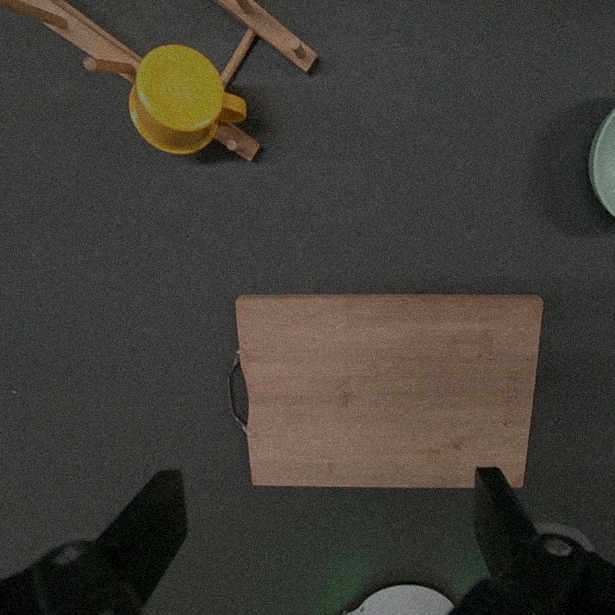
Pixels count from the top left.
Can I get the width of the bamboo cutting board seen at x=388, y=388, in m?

0.327 m

